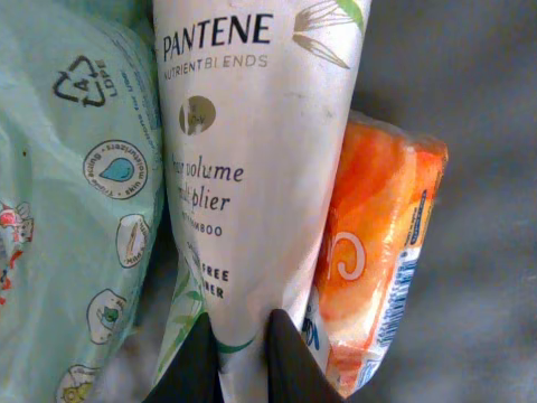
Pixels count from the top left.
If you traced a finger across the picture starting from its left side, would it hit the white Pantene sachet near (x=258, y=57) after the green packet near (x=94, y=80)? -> yes
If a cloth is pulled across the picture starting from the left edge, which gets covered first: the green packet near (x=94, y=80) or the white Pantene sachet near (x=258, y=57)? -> the green packet
